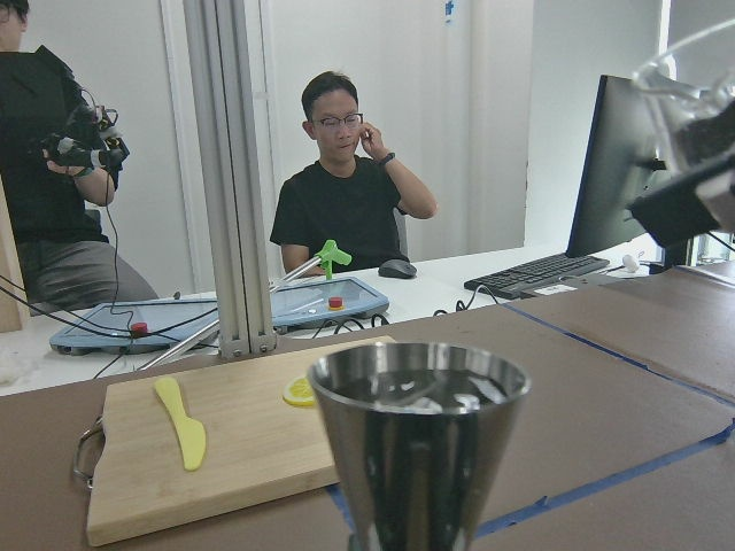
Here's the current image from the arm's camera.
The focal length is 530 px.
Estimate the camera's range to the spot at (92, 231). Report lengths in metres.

The spot at (92, 231) sits about 1.560 metres away.

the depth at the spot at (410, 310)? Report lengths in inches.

Maybe 45.3 inches.

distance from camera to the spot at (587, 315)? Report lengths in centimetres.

Looks like 78.8 centimetres.

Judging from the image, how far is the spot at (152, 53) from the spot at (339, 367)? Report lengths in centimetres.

They're about 248.2 centimetres apart.

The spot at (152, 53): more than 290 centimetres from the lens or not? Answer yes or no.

No

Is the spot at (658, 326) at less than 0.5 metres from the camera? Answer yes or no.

No

